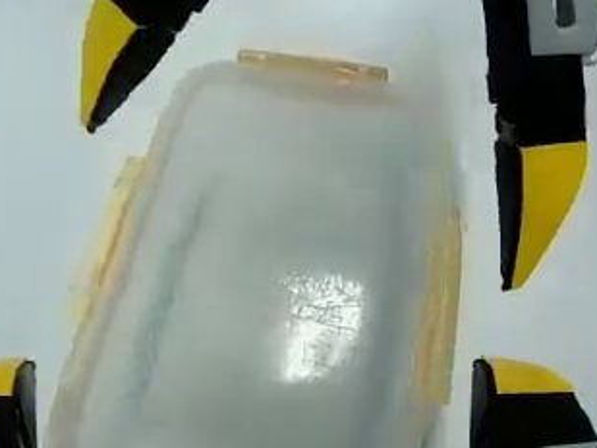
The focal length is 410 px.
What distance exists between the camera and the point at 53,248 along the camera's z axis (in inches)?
7.66

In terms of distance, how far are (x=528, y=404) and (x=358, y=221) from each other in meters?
0.13

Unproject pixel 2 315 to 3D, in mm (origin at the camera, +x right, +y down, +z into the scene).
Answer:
(-159, 56, 177)

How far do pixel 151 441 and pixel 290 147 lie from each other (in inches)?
6.55

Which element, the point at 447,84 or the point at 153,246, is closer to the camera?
the point at 153,246

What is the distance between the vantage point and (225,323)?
0.597 ft

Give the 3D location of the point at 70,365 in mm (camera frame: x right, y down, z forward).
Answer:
(-109, 73, 170)

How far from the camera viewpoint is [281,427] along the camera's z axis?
6.40 inches

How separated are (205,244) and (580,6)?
183 millimetres

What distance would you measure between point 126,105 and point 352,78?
14.5 cm

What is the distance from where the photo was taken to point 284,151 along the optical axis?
221mm

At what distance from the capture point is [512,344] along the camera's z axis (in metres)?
0.18

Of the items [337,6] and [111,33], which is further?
[337,6]

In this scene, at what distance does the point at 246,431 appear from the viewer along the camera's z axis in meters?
0.16

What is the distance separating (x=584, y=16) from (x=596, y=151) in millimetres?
196

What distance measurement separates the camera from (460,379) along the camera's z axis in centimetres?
17.0

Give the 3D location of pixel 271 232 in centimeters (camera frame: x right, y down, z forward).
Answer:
(-1.3, 0.4, 20.1)

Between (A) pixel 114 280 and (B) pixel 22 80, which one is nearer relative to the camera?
(A) pixel 114 280

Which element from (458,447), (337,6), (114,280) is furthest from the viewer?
(337,6)

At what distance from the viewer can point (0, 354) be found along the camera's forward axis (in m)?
0.17

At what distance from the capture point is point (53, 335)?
17.5 cm

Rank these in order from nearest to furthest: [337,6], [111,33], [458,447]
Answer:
[111,33] → [458,447] → [337,6]

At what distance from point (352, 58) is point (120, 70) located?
0.17 metres
